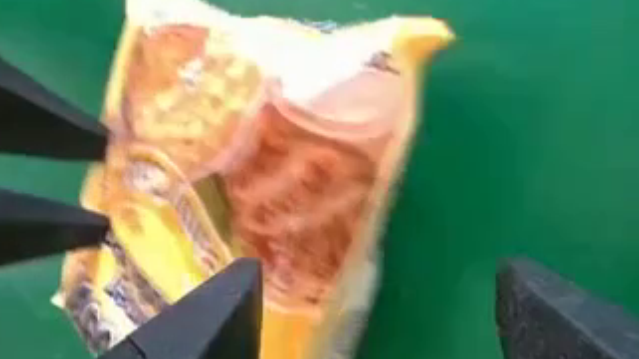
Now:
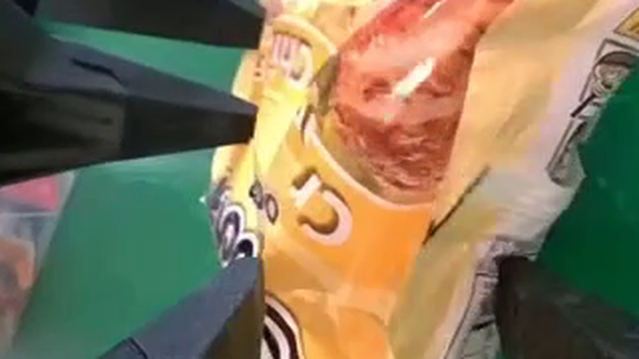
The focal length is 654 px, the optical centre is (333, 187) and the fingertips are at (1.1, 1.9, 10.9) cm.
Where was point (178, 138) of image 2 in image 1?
[35, 247]
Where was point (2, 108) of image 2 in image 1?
out of view
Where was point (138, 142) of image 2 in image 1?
out of view
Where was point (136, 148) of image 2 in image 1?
out of view
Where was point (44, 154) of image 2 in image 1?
out of view
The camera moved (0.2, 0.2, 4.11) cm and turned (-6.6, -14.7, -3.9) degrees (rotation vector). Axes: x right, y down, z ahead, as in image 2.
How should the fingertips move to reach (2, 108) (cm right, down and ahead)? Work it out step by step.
In image 1: out of view, so can't triangulate
Depth ≈ 14.0 cm
Right of the camera = (x - centre x) * depth / focal length = (2 - 333) * 14.0 / 654 = -7.1 cm
Down from the camera = (y - centre y) * depth / focal length = (108 - 187) * 14.0 / 654 = -1.7 cm
From the fingertips = (right, down, depth) - fingertips = (-7.1, -1.7, 14.0) - (1.1, 1.9, 10.9) = (-8.2, -3.6, 3.1) cm
If I closed now, would that point be between the fingertips? no
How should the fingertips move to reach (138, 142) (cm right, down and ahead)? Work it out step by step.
In image 1: out of view, so can't triangulate
Depth ≈ 15.5 cm
Right of the camera = (x - centre x) * depth / focal length = (138 - 333) * 15.5 / 654 = -4.6 cm
Down from the camera = (y - centre y) * depth / focal length = (142 - 187) * 15.5 / 654 = -1.1 cm
From the fingertips = (right, down, depth) - fingertips = (-4.6, -1.1, 15.5) - (1.1, 1.9, 10.9) = (-5.7, -3.0, 4.6) cm
If I closed now, would that point be between the fingertips? no
